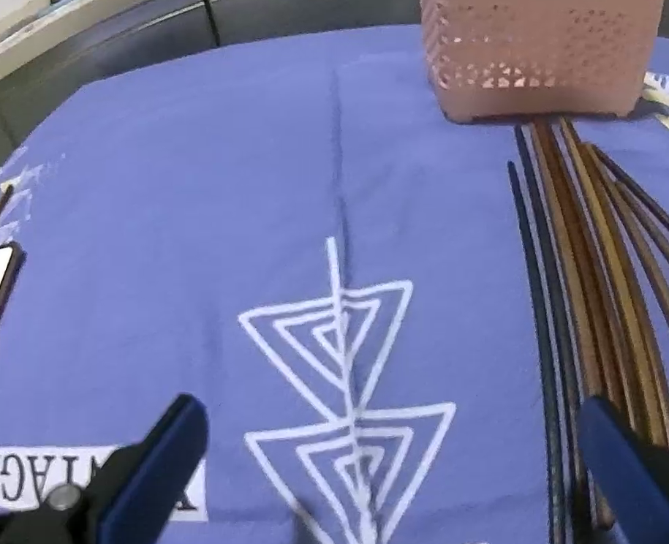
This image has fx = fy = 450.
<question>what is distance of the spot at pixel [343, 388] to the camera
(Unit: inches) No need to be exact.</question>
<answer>I'd estimate 7 inches.</answer>
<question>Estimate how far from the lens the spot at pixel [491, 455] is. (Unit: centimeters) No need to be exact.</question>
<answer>Its depth is about 16 centimeters.</answer>
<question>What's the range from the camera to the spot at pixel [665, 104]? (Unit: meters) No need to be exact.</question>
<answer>Depth: 0.28 meters.</answer>
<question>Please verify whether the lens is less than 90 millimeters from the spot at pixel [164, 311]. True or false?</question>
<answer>false</answer>
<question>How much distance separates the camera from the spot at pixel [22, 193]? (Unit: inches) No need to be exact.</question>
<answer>Maybe 14 inches.</answer>
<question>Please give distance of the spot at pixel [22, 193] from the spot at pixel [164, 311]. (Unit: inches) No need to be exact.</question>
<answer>I get 10 inches.</answer>
